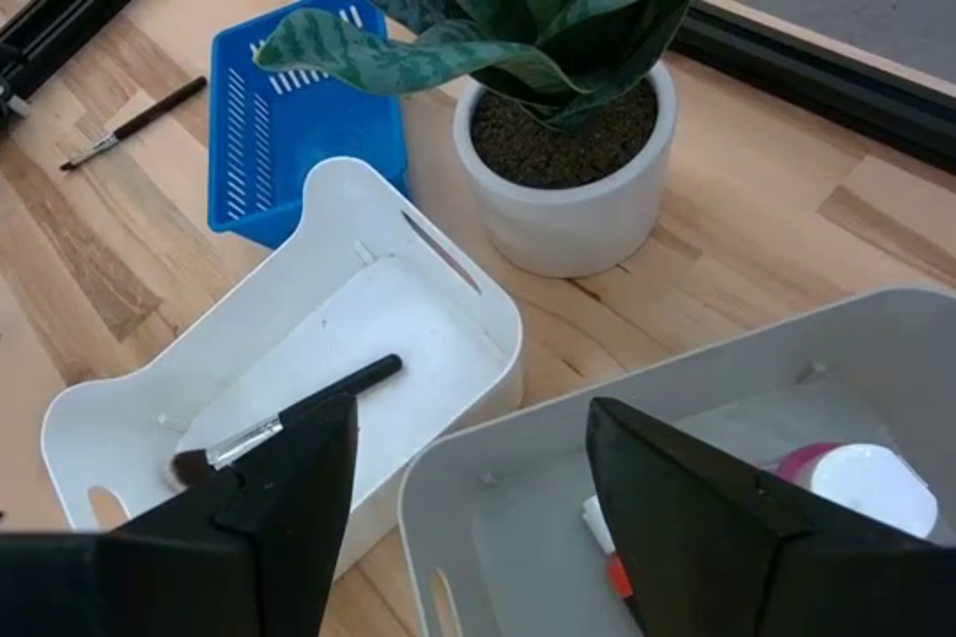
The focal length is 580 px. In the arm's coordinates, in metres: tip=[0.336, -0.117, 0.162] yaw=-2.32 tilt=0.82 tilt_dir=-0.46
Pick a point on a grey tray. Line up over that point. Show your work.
Grey tray: pixel (563, 478)
Where the gripper would land: (554, 511)
Error right in the image ≈ 0.005 m
Error up in the image ≈ 0.013 m
Image right, in the arm's axes = (cos(yaw), sin(yaw)) = (cos(-2.32), sin(-2.32)) = (-0.681, -0.732)
Image up, in the arm's axes = (-sin(yaw), cos(yaw)) = (0.732, -0.681)
Move = error right * image right + error up * image up = 0.005 * (-0.681, -0.732) + 0.013 * (0.732, -0.681) = (0.006, -0.013) m
Target = tip + move = (0.336, -0.117) + (0.006, -0.013) = (0.342, -0.130) m
Distance to move = sqrt(0.006^2 + (-0.013)^2) = 0.014 m
Already lined up (within 0.02 m)? 0.014 < 0.02, so yes
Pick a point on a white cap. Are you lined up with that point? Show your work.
White cap: pixel (845, 487)
Where the gripper would land: (554, 511)
Error right in the image ≈ 0.083 m
Error up in the image ≈ -0.007 m, after correcting for the viewing angle (in raw pixels, the point is above the landing spot)
Image right, in the arm's axes = (cos(yaw), sin(yaw)) = (cos(-2.32), sin(-2.32)) = (-0.681, -0.732)
Image up, in the arm's axes = (-sin(yaw), cos(yaw)) = (0.732, -0.681)
Move = error right * image right + error up * image up = 0.083 * (-0.681, -0.732) + (-0.007) * (0.732, -0.681) = (-0.062, -0.056) m
Target = tip + move = (0.336, -0.117) + (-0.062, -0.056) = (0.274, -0.173) m
Distance to move = sqrt((-0.062)^2 + (-0.056)^2) = 0.084 m
Lined up (within 0.02 m)? 0.084 >= 0.02, so no
